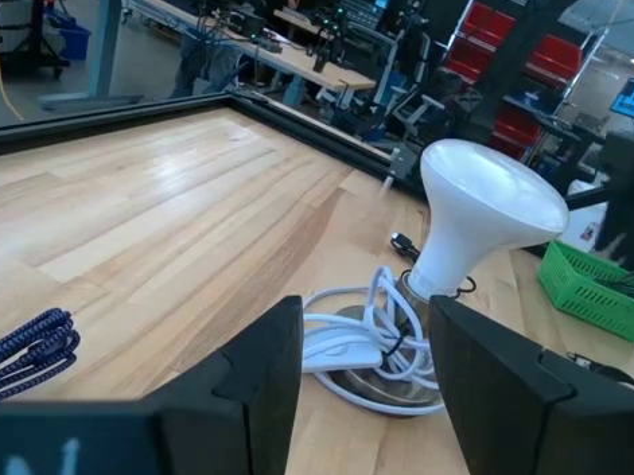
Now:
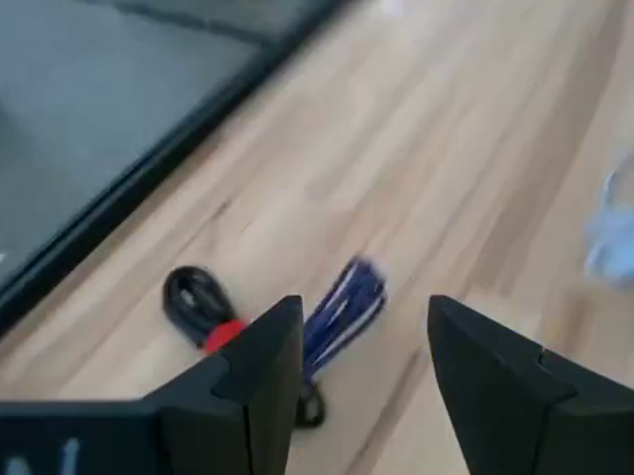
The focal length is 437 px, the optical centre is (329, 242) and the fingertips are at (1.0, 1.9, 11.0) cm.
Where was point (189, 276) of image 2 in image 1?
out of view
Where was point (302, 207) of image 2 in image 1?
[8, 264]
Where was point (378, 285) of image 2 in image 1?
[72, 341]
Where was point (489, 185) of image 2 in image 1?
[212, 289]
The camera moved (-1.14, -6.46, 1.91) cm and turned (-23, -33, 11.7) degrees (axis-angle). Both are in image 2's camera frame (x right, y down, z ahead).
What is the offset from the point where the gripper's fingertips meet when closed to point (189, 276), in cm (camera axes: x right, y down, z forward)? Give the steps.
In image 1: out of view, so can't triangulate
Depth ≈ 27.6 cm
Right of the camera = (x − centre x) × depth / focal length = (189 − 329) × 27.6 / 437 = -8.8 cm
Down from the camera = (y − centre y) × depth / focal length = (276 − 242) × 27.6 / 437 = 2.1 cm
Offset = (right, down, depth) − fingertips = (-8.8, 2.1, 27.6) − (1.0, 1.9, 11.0) = (-9.8, 0.2, 16.6) cm
Would the fingertips close on that exact spot? no
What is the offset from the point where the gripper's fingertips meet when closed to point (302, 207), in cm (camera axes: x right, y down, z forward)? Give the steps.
In image 1: (8, 264)
Lens distortion: small
Without the rotation = (8, 264) rotated by (23, 33, -11.7) degrees = (292, 124)
Disparity in y = 124 − 207 = -83 px
Pixels from centre = 124 − 242 = -118 px
Depth = (focal length × move down − pixels from centre × move ahead) / disparity = (437 × (-6.46) − (-118) × 1.91) / (-83) = (-2823.02 − (-225.38)) / (-83) = -2597.64 / (-83) = 31.3 cm
Right of the camera = (x − centre x) × depth / focal length = (302 − 329) × 31.3 / 437 = -1.9 cm
Down from the camera = (y − centre y) × depth / focal length = (207 − 242) × 31.3 / 437 = -2.5 cm
Offset = (right, down, depth) − fingertips = (-1.9, -2.5, 31.3) − (1.0, 1.9, 11.0) = (-2.9, -4.4, 20.3) cm
Would the fingertips close on that exact spot? no
